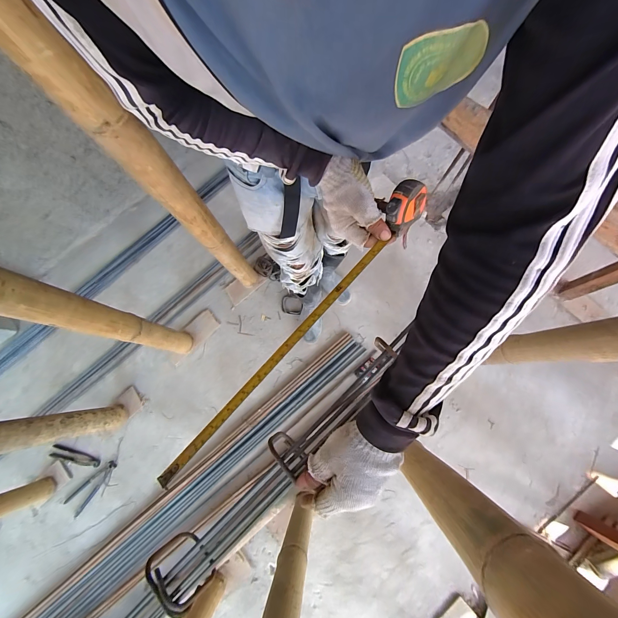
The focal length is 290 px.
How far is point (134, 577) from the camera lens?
3.781ft

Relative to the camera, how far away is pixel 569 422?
125.0 cm

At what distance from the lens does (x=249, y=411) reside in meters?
1.23

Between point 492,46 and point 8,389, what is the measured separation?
183.7 centimetres

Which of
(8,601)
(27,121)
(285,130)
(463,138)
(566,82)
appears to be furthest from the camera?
(8,601)

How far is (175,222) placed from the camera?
1.41 m

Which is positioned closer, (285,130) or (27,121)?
(285,130)

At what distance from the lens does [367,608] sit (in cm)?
111.4

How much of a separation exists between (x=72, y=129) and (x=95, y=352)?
919 millimetres

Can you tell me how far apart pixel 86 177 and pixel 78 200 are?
11.5 cm

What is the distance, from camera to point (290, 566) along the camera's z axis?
69.4 cm

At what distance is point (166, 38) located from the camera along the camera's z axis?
0.20 m

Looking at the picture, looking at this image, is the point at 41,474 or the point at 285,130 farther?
the point at 41,474

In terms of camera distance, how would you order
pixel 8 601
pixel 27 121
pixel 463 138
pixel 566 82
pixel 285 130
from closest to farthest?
1. pixel 566 82
2. pixel 285 130
3. pixel 463 138
4. pixel 27 121
5. pixel 8 601

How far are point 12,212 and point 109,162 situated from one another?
0.41 meters

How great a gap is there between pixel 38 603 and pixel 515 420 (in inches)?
81.67

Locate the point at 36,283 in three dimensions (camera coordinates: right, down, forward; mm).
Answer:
(-543, -52, 574)

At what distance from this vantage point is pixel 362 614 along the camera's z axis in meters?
1.11

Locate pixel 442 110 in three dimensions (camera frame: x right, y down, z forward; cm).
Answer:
(12.5, -18.6, 27.0)

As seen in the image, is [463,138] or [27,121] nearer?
[463,138]

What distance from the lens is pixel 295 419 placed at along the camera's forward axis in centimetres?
122.4

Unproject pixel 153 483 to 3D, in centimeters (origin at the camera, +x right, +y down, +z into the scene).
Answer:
(-62.7, 70.2, 116.0)

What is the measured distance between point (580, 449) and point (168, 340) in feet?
5.67
